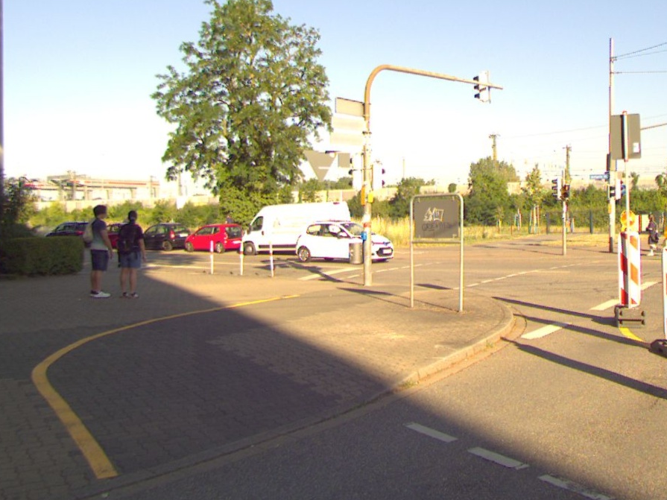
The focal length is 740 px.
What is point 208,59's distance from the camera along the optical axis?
147ft

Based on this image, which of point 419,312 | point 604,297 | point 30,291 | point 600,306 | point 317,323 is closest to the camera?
point 317,323

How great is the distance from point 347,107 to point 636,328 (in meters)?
9.67

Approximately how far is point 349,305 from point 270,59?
1398 inches

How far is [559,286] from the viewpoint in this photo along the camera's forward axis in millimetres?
15468

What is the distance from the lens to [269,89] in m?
46.7

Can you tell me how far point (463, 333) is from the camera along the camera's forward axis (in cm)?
890

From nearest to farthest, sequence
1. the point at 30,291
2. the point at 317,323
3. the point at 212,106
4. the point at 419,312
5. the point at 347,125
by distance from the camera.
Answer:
the point at 317,323, the point at 419,312, the point at 30,291, the point at 347,125, the point at 212,106

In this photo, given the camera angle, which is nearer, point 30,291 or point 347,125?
point 30,291

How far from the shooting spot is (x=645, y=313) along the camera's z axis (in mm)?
10905

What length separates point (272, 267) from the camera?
24.5 metres

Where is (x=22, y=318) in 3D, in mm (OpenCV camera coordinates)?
(-4448, 935, 11183)

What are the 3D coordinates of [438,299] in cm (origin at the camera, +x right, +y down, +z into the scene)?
(184, 84, 1278)

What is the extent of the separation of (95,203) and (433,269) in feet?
33.0

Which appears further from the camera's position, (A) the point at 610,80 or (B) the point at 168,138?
(B) the point at 168,138

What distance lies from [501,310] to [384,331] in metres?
2.87

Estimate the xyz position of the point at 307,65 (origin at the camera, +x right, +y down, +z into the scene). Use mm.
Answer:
(-1485, -10659, 44133)

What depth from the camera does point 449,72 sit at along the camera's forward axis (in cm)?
2053

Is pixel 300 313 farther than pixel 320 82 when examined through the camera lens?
No

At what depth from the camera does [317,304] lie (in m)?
12.5

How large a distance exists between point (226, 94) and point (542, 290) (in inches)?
1274

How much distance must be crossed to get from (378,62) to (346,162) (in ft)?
8.41

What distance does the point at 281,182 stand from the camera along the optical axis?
161ft
